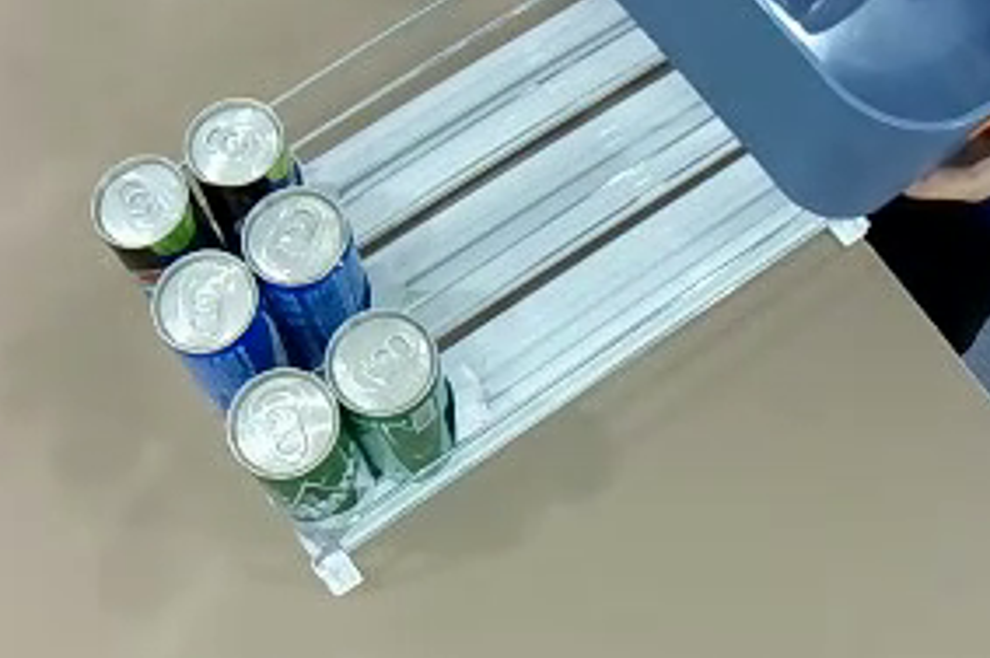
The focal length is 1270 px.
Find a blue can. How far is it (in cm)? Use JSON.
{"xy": [302, 253], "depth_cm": 58.3}
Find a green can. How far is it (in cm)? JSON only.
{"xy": [379, 362], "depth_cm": 56.9}
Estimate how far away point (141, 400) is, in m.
0.703
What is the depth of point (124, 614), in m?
0.662
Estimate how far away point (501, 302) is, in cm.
72.7
